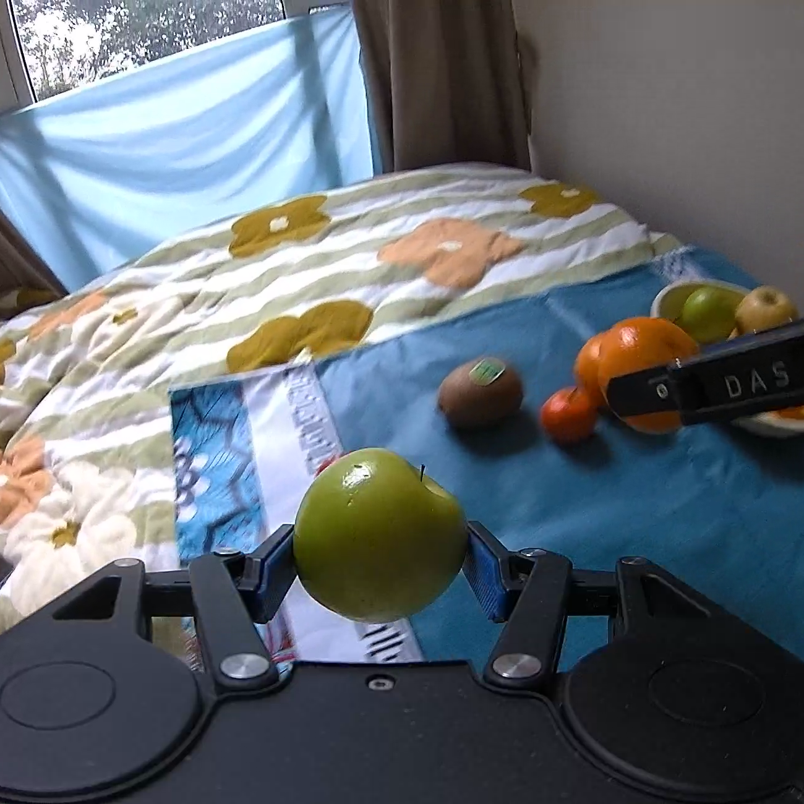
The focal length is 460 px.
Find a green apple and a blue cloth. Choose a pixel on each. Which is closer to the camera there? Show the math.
Green apple: pixel (380, 535), depth ≈ 11.7 cm
Blue cloth: pixel (667, 526), depth ≈ 25.0 cm
Comparison: 11.7 < 25.0
Closer: green apple
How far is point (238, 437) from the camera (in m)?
0.357
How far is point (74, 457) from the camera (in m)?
0.668
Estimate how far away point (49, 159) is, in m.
1.010
